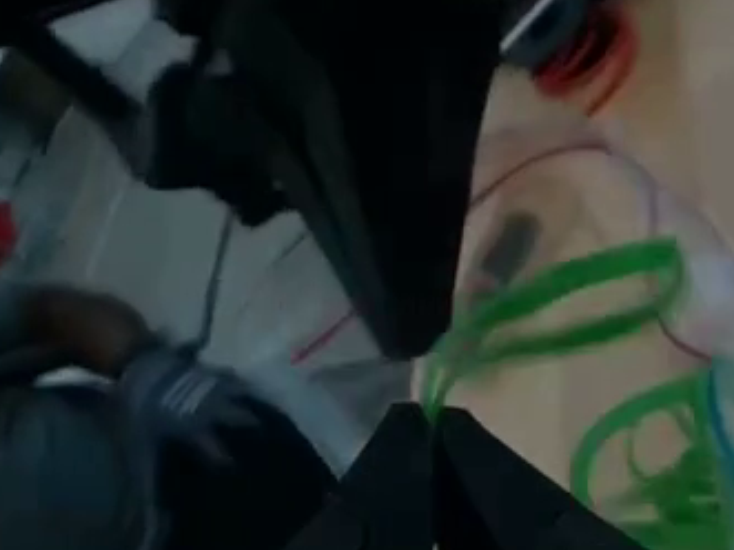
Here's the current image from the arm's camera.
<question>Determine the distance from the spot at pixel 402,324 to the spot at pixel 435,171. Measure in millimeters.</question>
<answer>33</answer>
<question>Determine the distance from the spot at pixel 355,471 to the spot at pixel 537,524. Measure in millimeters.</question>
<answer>21</answer>
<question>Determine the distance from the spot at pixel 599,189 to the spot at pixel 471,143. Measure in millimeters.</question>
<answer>293</answer>
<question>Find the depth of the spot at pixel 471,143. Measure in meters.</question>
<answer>0.157</answer>
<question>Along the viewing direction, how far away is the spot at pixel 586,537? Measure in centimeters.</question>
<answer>6.3</answer>
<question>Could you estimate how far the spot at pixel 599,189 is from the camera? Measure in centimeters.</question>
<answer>42.6</answer>
